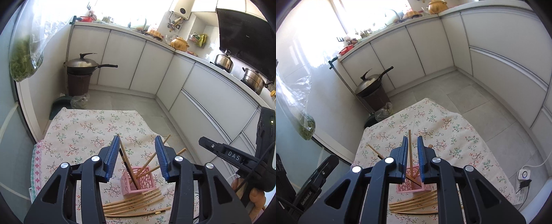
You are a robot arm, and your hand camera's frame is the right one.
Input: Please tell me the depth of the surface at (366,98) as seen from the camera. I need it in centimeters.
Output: 95.7 centimeters
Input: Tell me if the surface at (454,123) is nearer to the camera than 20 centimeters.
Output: no
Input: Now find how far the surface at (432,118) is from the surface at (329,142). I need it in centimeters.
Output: 54.3 centimeters
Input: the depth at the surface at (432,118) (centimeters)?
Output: 48.4 centimeters
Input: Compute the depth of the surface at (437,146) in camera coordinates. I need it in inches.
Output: 15.2 inches
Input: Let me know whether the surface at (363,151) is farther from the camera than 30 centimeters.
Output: yes
